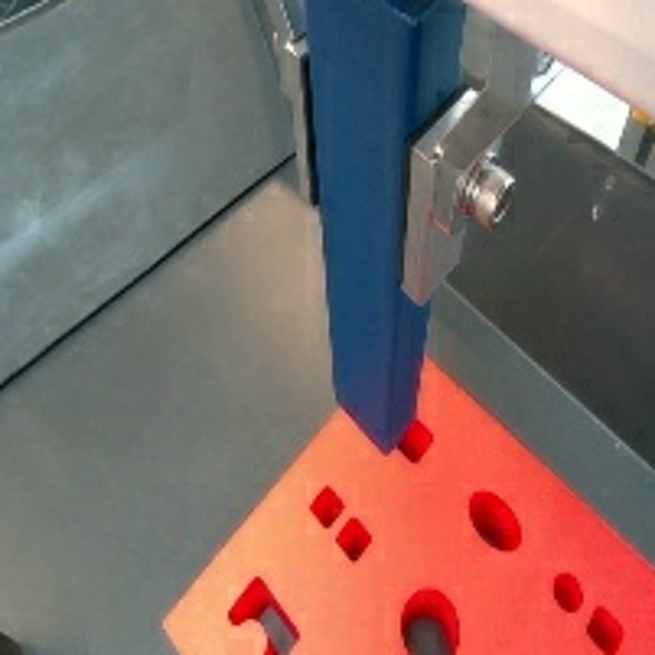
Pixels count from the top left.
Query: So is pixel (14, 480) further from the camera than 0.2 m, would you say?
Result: yes
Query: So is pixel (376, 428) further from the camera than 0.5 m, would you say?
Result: no
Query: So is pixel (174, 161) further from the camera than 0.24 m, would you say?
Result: yes
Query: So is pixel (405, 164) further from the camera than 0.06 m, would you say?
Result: yes
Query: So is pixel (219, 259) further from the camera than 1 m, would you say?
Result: no
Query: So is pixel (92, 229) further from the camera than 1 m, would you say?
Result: no
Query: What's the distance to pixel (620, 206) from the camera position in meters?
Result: 0.347
